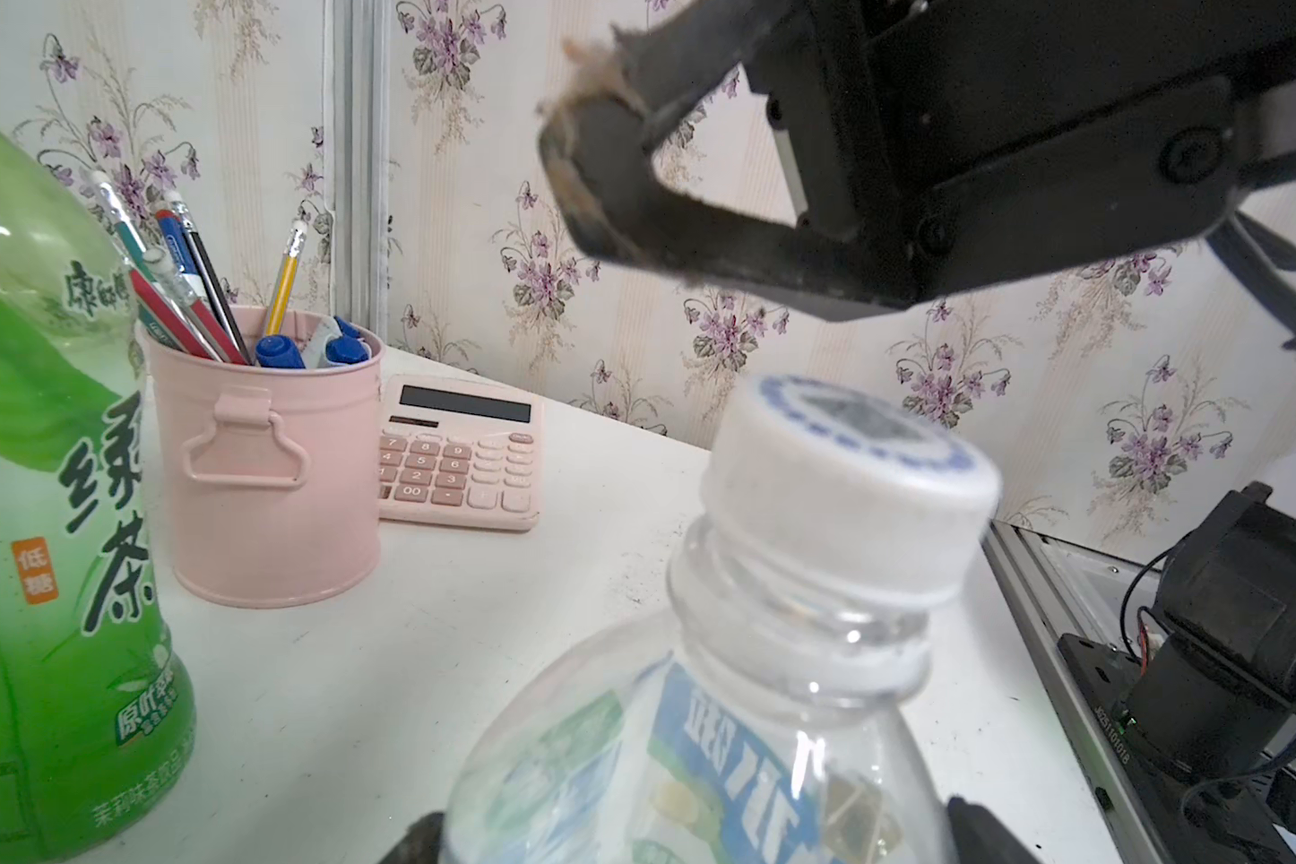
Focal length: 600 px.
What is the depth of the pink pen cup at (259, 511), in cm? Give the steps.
True span ≈ 11.2 cm
Edges: (259, 367), (259, 607)
Apparent span = 607 − 367 = 240 px
Distance from the camera = focal length × true span / apparent span = 600 × 11.2 / 240 = 28.0 cm
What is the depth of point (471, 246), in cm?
67.3
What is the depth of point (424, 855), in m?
0.09
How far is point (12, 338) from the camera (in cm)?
13.1
